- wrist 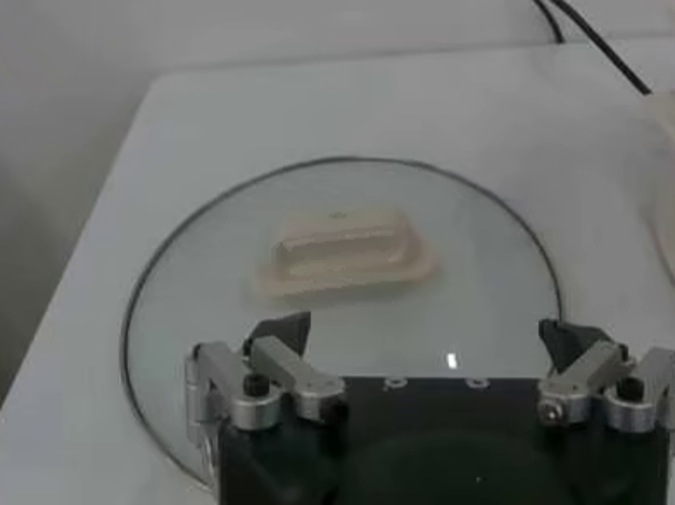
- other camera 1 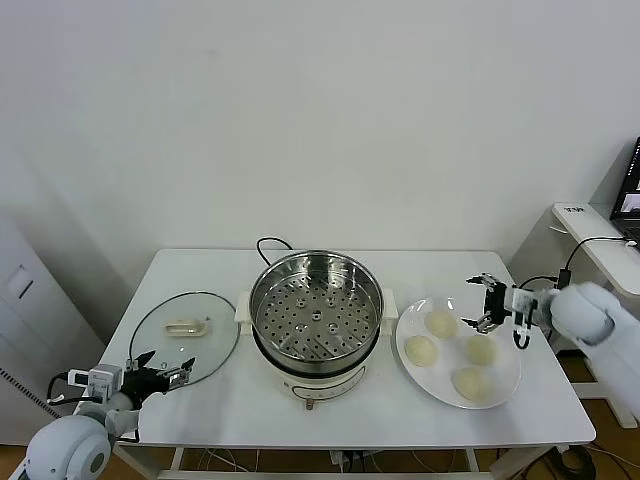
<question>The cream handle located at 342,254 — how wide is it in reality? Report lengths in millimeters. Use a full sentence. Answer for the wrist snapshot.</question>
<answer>A grasp on the cream handle located at 342,254 requires a jaw opening of about 45 millimeters.</answer>
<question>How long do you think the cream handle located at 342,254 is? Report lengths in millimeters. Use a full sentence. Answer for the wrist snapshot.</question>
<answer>The longest side of the cream handle located at 342,254 is approximately 93 millimeters.</answer>
